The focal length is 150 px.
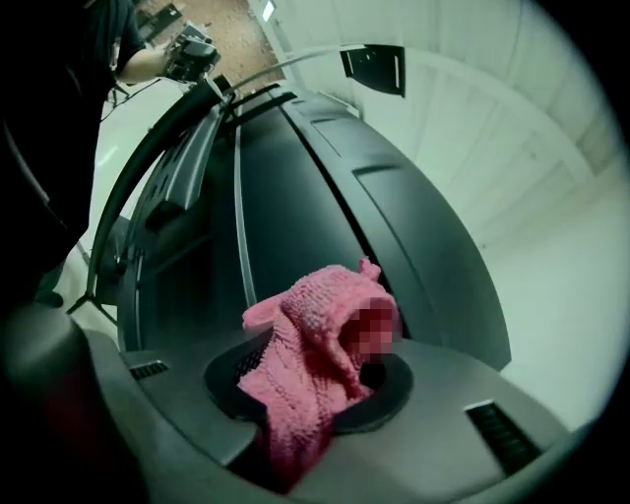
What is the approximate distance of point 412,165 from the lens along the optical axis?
0.159 meters

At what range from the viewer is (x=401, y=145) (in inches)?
60.30

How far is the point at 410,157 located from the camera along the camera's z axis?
1499 mm

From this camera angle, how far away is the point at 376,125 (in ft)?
5.709

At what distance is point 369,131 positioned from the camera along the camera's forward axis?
191 millimetres

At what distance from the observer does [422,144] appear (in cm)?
119.2

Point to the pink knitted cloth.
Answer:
(313, 370)
